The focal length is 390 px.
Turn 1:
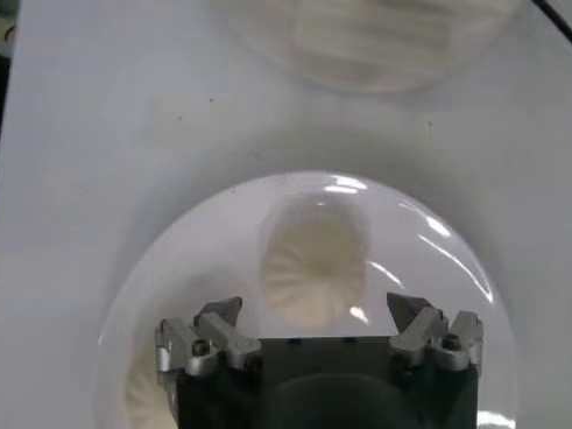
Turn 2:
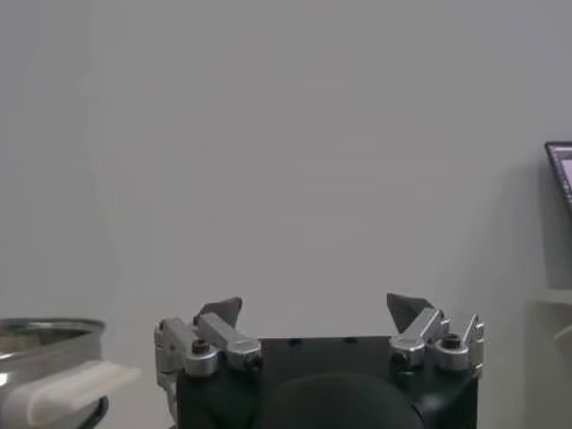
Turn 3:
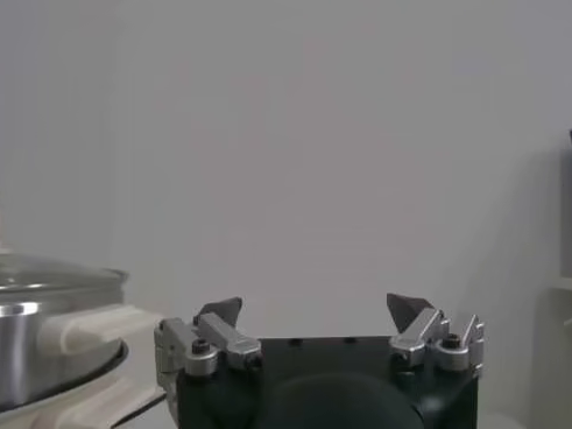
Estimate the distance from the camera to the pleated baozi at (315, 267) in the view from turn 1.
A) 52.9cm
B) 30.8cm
B
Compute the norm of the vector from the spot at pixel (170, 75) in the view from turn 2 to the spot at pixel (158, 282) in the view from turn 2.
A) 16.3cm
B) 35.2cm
B
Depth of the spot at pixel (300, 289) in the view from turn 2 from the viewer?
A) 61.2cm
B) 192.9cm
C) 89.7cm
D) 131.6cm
A
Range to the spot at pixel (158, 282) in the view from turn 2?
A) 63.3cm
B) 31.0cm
A
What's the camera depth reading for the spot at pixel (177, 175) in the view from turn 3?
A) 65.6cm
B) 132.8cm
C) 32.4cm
A
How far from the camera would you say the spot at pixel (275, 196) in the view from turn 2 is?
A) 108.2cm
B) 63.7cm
B
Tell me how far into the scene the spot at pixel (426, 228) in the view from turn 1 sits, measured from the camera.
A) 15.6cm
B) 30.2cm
B
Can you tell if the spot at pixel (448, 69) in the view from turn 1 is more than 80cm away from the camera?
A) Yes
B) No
B
